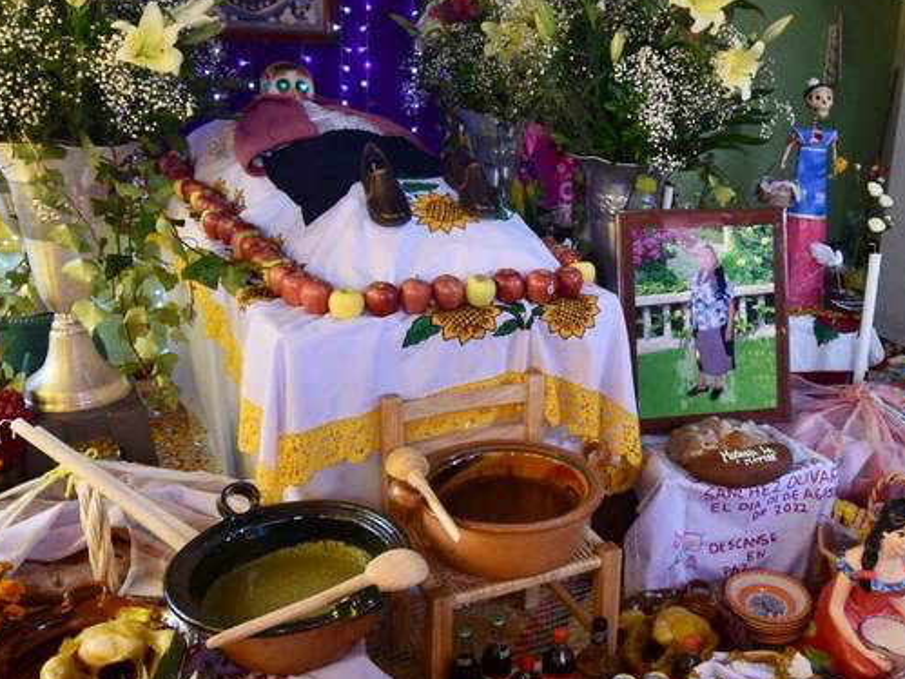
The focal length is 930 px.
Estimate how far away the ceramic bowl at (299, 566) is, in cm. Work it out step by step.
Edges: (162, 589), (404, 589)
Real size ≈ 37.3 cm
Apparent size = 404 - 162 = 242 px
Depth = focal length * real size / apparent size = 930 * 37.3 / 242 = 143.3 cm
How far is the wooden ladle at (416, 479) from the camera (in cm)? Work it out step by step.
Edges: (385, 458), (461, 535)
Real size ≈ 19.3 cm
Apparent size = sqrt((461 - 385)^2 + (535 - 458)^2) = 108 px
Depth = focal length * real size / apparent size = 930 * 19.3 / 108 = 166.2 cm
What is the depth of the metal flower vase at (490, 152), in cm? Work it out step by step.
Edges: (501, 117), (501, 204)
Real size ≈ 26.4 cm
Apparent size = 204 - 117 = 87 px
Depth = focal length * real size / apparent size = 930 * 26.4 / 87 = 282.2 cm
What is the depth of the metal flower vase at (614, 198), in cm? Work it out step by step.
Edges: (621, 162), (614, 292)
Real size ≈ 33.9 cm
Apparent size = sqrt((621 - 614)^2 + (292 - 162)^2) = 130 px
Depth = focal length * real size / apparent size = 930 * 33.9 / 130 = 242.5 cm
